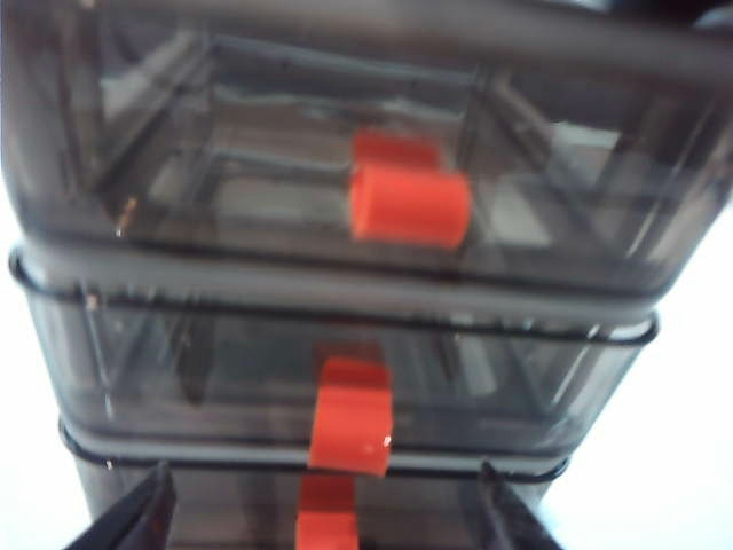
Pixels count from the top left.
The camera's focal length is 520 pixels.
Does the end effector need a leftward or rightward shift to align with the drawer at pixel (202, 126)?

Left.

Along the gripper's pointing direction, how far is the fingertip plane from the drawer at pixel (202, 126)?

Roughly 20mm.

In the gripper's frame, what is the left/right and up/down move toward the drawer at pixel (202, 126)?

Left 19mm; up 60mm.

